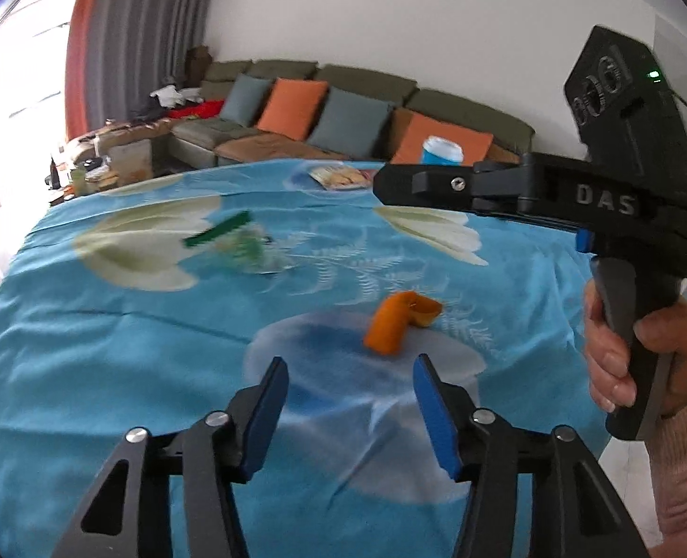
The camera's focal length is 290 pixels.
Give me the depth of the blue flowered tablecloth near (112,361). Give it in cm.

11.3

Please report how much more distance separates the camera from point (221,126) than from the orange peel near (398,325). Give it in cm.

143.2

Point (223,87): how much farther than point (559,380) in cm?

173.6

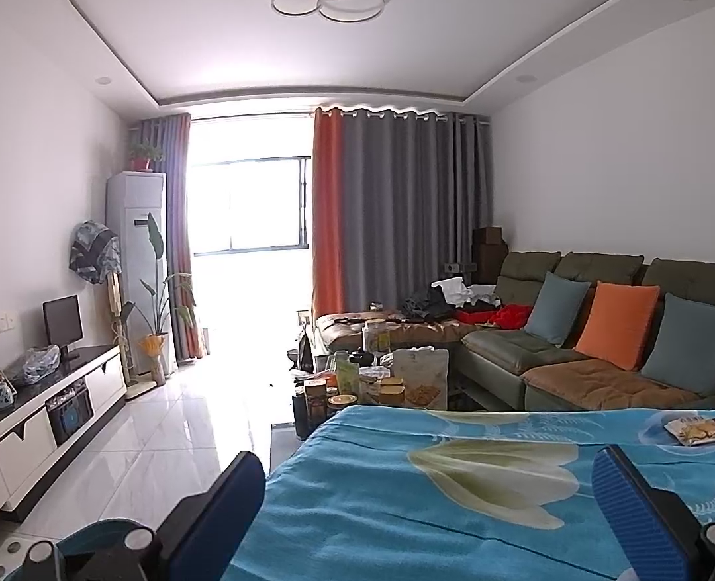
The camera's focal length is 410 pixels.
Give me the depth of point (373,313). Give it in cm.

301.6

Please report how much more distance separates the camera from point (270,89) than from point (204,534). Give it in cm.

295.6

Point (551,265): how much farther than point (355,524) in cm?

215.6

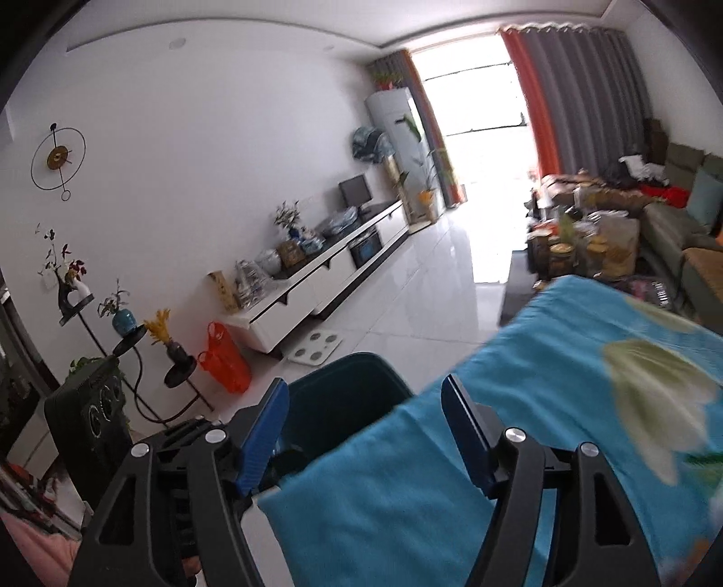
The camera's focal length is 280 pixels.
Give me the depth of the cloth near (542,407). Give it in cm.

17.8

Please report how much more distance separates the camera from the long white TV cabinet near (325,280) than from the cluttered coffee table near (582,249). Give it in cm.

112.9

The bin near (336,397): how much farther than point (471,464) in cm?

31.8

